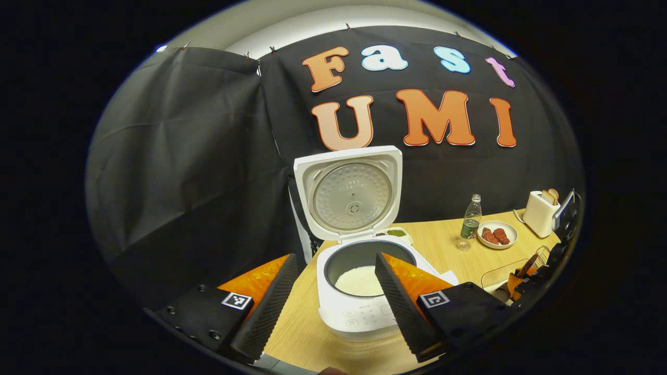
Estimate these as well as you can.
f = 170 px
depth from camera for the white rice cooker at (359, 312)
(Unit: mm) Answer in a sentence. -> It's roughly 170 mm from the lens.
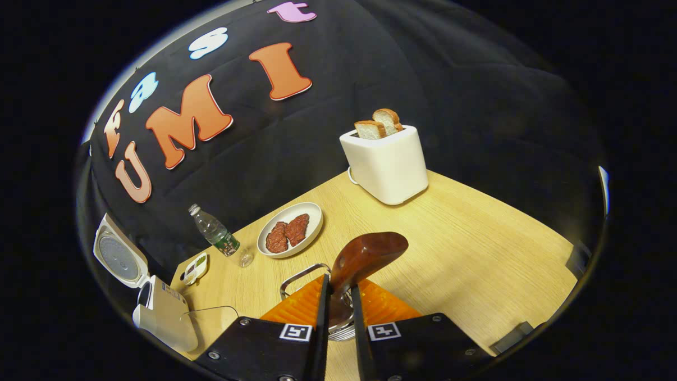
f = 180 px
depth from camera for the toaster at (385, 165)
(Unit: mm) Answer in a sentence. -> It's roughly 314 mm from the lens.
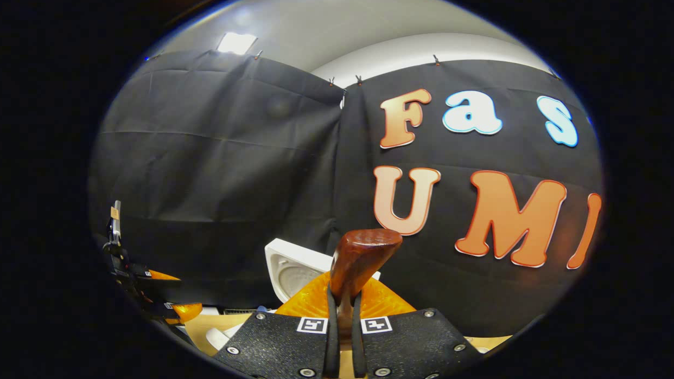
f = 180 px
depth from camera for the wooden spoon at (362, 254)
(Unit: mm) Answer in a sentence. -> It's roughly 72 mm from the lens.
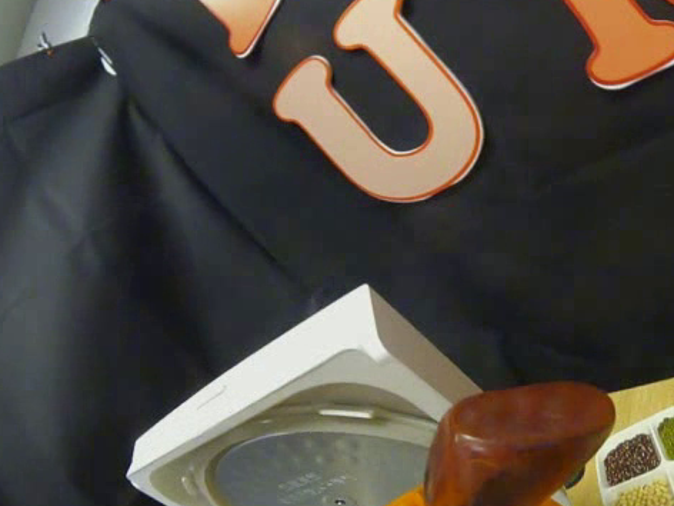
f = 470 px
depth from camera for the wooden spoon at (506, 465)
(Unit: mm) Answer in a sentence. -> It's roughly 66 mm from the lens.
